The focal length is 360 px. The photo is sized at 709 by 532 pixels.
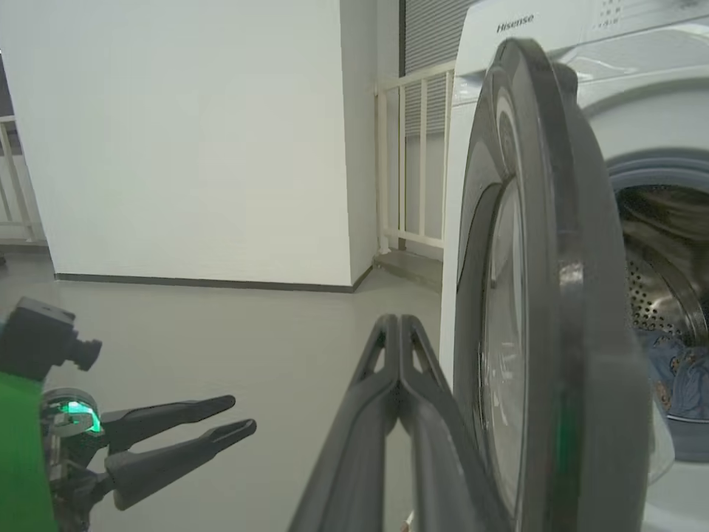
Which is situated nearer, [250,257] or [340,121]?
[340,121]

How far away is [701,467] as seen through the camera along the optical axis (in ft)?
1.04

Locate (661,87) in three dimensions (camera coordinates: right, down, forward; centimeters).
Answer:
(27.3, -15.9, 29.2)

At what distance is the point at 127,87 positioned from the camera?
162.0cm

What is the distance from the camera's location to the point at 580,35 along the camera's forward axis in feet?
1.12

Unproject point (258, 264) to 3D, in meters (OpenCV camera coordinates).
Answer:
(-0.446, -0.006, 1.756)

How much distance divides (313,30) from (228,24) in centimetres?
35.1

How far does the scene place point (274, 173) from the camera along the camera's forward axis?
5.319 ft

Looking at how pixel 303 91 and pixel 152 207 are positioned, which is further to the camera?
pixel 152 207

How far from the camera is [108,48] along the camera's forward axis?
157.6cm

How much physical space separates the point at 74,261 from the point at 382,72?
1760mm

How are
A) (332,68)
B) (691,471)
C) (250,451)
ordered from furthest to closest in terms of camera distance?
(332,68) > (250,451) > (691,471)

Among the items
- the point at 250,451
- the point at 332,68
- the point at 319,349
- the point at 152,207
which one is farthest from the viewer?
the point at 152,207

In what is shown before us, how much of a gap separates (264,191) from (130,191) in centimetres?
63.1

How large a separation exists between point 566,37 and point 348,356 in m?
1.00

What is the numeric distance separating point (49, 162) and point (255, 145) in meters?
1.02

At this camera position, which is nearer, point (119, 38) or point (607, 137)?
point (607, 137)

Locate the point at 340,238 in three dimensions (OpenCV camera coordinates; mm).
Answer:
(-56, -122, 1658)

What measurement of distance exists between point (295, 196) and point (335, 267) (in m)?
0.37

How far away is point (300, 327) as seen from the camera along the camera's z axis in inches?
54.86

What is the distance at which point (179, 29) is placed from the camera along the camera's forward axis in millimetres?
1513

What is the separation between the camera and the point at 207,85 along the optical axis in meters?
1.56

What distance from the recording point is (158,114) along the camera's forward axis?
1623mm
